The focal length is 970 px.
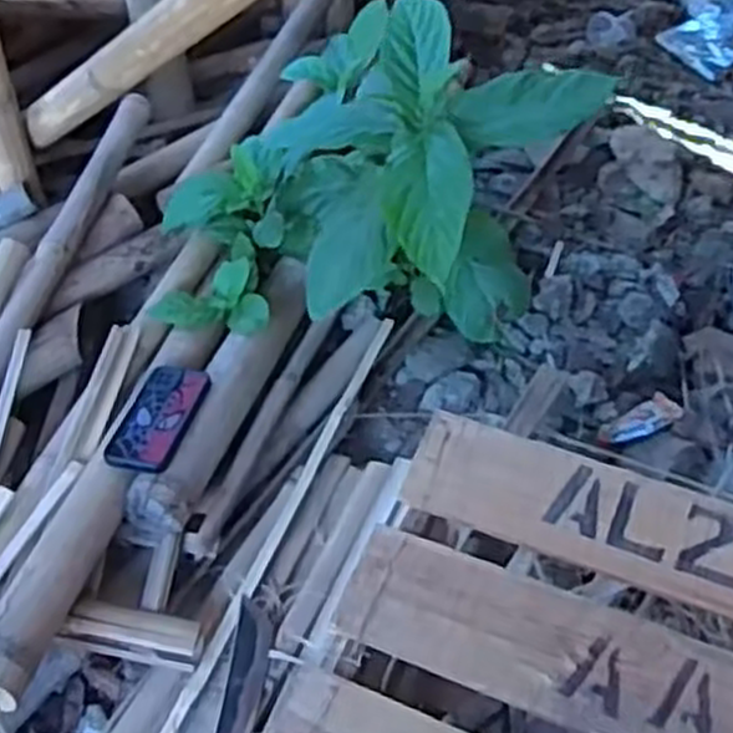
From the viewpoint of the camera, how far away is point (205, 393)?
1184mm

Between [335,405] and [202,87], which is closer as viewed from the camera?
[335,405]

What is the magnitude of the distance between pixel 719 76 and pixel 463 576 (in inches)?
59.21

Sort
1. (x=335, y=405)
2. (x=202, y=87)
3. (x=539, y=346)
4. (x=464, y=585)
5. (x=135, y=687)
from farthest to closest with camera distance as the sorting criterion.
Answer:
(x=202, y=87), (x=539, y=346), (x=335, y=405), (x=135, y=687), (x=464, y=585)

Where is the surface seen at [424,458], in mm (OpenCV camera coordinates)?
(45, 74, 789)

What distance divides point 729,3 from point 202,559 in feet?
5.374

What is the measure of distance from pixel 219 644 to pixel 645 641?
0.530 m

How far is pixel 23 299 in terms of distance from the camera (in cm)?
127.7

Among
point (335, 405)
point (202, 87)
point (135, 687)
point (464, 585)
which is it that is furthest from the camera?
point (202, 87)

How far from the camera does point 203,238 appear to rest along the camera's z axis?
138.0 cm

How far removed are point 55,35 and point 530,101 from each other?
2.948 feet

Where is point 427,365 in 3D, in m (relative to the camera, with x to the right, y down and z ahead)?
(0.084, -0.002, 1.413)

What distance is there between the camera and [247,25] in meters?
2.070

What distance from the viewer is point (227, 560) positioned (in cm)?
116.7

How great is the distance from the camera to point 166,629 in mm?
1028

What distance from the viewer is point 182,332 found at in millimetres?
1282

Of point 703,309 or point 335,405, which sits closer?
point 335,405

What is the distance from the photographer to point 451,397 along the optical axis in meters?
1.377

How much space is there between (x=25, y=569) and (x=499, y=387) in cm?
70.8

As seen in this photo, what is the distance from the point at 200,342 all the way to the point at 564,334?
21.59 inches

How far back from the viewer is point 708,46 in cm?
196.8

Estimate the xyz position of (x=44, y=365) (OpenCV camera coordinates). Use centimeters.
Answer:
(-43.4, -0.1, 127.1)

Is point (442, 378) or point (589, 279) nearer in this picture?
point (442, 378)
